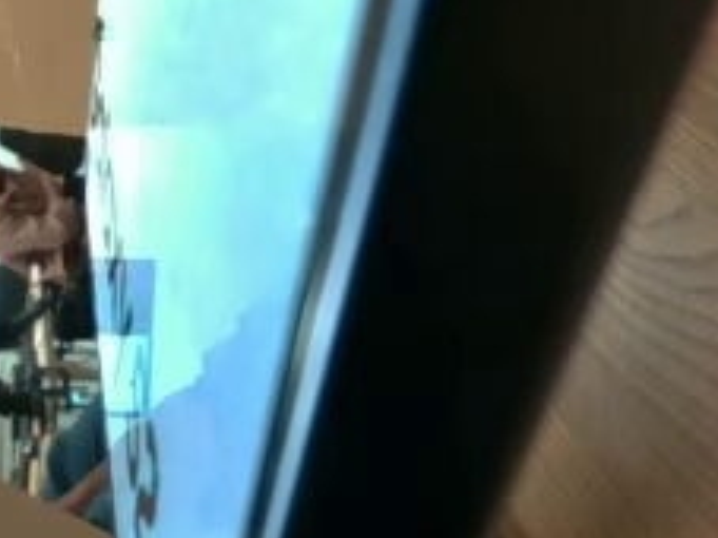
- distance from the point at <570, 520> to the point at <643, 242> (cm): 12.9
- distance from the point at <30, 223> to the point at <61, 299> (cm): 26.0
- distance from the point at <624, 261> to the point at <39, 403> (cm): 254.5
- closer one (the point at <61, 299>, the point at <570, 520>): point at <570, 520>
- greater camera distance (the point at <624, 261>, the point at <30, 223>): point at <30, 223>
